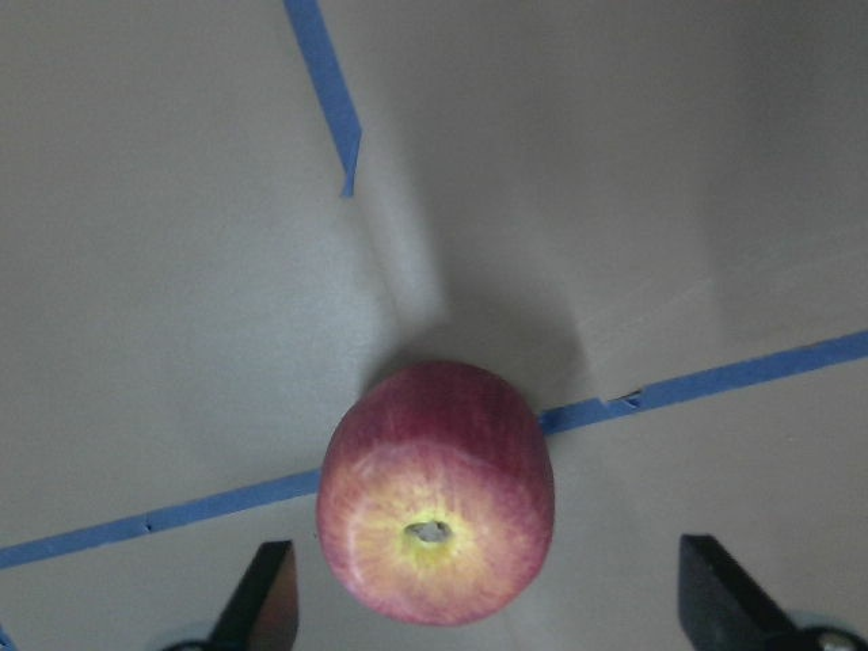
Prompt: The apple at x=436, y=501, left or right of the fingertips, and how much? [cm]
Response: 1.2 centimetres to the left.

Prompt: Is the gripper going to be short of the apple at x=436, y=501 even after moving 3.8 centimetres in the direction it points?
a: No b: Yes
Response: a

